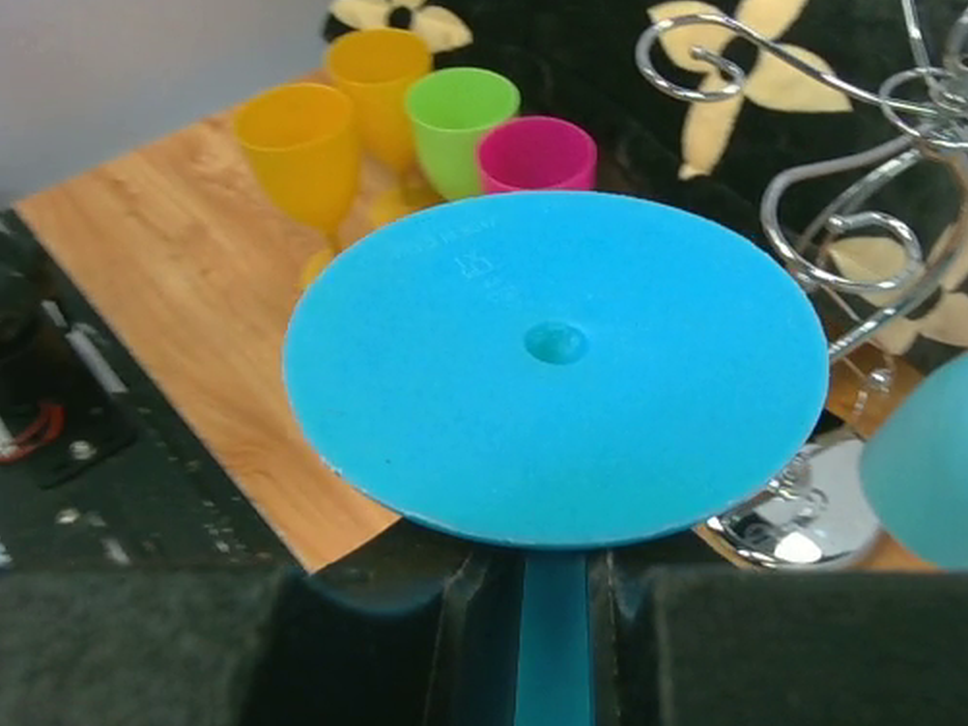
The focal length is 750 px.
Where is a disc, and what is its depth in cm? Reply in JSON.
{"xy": [543, 369], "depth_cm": 10.1}
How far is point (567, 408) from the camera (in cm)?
9.6
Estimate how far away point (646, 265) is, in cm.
11.6
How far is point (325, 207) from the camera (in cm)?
58.2
